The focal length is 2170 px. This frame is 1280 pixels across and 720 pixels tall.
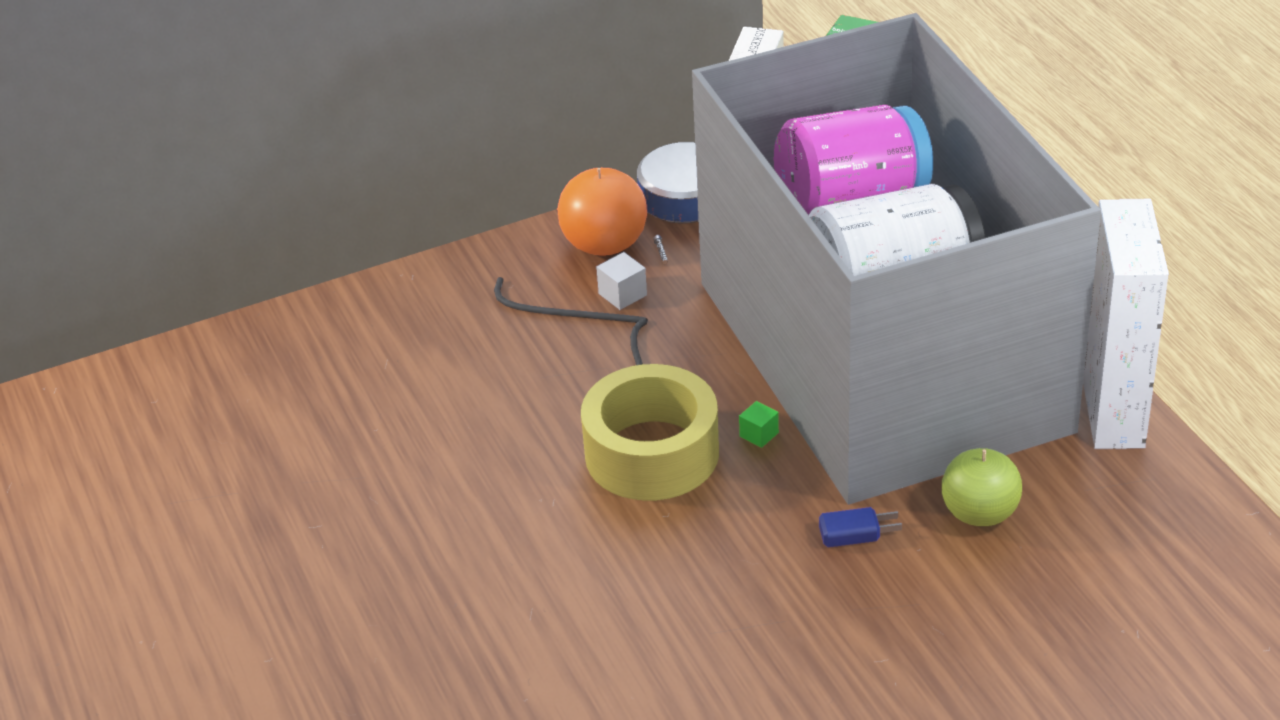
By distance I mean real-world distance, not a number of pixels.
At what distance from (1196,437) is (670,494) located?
1.369ft

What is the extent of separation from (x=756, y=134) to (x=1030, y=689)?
1.753ft

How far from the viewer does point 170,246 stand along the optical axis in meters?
2.142

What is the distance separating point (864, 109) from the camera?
1742 millimetres

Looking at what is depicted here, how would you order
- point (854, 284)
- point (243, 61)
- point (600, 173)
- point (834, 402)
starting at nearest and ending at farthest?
1. point (854, 284)
2. point (834, 402)
3. point (600, 173)
4. point (243, 61)

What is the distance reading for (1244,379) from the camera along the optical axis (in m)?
2.754

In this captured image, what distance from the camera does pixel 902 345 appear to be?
1591 mm

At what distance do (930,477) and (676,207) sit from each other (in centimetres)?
39.1

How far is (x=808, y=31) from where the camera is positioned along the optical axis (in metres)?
3.428

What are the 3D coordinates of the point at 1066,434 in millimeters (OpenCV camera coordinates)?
(337, 59, 1720)

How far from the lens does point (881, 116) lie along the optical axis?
5.675 ft

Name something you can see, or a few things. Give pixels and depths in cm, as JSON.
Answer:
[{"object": "jar", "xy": [853, 155], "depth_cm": 170.7}]

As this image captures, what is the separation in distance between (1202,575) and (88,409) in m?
0.905

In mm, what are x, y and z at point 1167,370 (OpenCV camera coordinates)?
(673, 13, 2774)

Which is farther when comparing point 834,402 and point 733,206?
point 733,206

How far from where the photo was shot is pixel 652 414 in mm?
1755

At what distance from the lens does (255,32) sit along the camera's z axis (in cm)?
204.2

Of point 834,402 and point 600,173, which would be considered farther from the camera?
point 600,173
